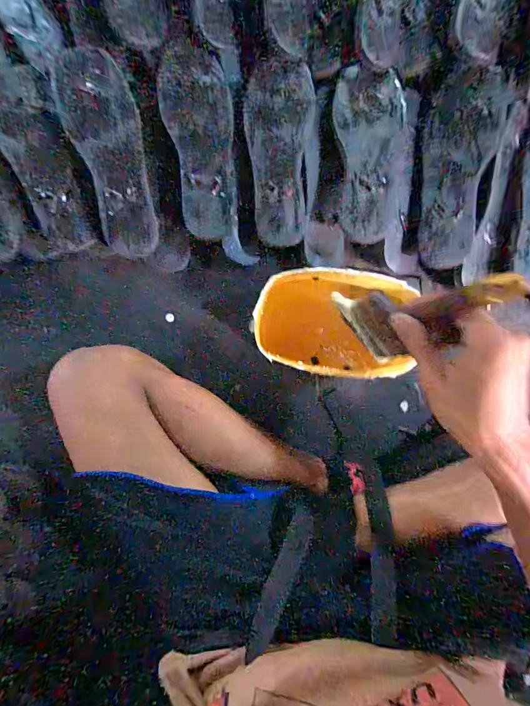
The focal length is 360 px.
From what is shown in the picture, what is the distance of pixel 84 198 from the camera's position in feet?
1.497

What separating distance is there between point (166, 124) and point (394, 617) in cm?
62.2

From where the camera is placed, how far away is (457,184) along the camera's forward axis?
0.462 metres

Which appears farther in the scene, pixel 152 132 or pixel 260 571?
pixel 152 132

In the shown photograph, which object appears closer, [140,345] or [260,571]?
[260,571]

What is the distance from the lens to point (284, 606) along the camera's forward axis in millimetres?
377

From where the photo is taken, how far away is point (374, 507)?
420mm

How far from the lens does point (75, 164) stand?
1.472ft

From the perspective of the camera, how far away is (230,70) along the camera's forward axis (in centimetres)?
46.3

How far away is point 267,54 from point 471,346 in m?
0.447

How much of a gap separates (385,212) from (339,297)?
6.78 inches

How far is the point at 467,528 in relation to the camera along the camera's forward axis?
366mm

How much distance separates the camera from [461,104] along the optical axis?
0.461m

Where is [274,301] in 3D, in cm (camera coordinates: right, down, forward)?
(1.2, -6.5, 45.2)

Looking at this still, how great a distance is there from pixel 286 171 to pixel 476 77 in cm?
27.2

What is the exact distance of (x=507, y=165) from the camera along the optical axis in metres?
0.460

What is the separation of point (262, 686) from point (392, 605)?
14.5 centimetres

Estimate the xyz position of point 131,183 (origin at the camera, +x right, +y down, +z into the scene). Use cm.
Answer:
(-16.9, -21.5, 45.3)

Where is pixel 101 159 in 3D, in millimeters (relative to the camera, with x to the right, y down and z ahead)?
(-205, -243, 447)

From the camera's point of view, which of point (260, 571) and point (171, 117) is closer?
point (260, 571)

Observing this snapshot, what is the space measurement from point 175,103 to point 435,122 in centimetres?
34.1
